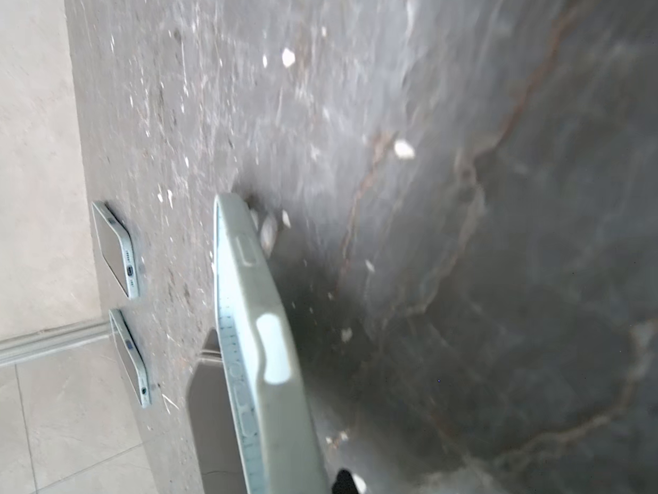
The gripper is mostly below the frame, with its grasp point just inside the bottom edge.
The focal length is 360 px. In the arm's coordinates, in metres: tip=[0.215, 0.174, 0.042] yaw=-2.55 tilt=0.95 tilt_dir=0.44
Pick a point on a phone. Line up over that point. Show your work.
Phone: pixel (109, 227)
Going straight down, the gripper lands at: (394, 430)
Offset right in the image ≈ -0.399 m
Offset up in the image ≈ -0.004 m
Image right, in the arm's axes = (cos(yaw), sin(yaw)) = (cos(-2.55), sin(-2.55)) = (-0.830, -0.558)
Image up, in the arm's axes = (-sin(yaw), cos(yaw)) = (0.558, -0.830)
Move = offset right × image right + offset up × image up = -0.399 × (-0.830, -0.558) + (-0.004) × (0.558, -0.830) = (0.329, 0.226) m
Goal = tip + move = (0.215, 0.174) + (0.329, 0.226) = (0.544, 0.400) m
Length of the move = √(0.329² + 0.226²) = 0.399 m
Lined up before the move (within 0.02 m)? 0.399 ≥ 0.02, so no
